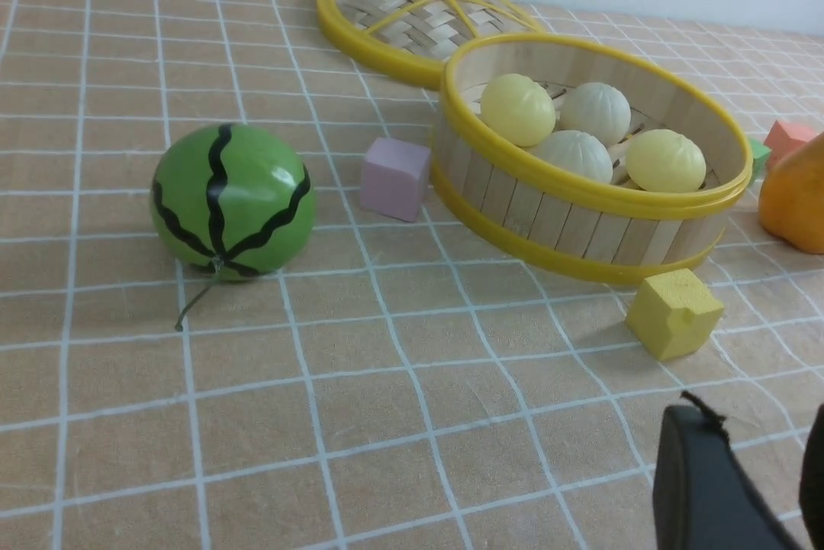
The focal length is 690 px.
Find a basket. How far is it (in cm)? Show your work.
Pixel: (605, 234)
Edges: (438, 110), (728, 210)
Apparent span = √((728 - 438)² + (210 - 110)²) = 307 px
True span ≈ 19.4 cm
Distance from the camera = focal length × true span / apparent span = 690 × 19.4 / 307 = 43.6 cm
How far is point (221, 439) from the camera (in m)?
0.29
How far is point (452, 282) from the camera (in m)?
0.40
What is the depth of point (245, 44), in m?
0.55
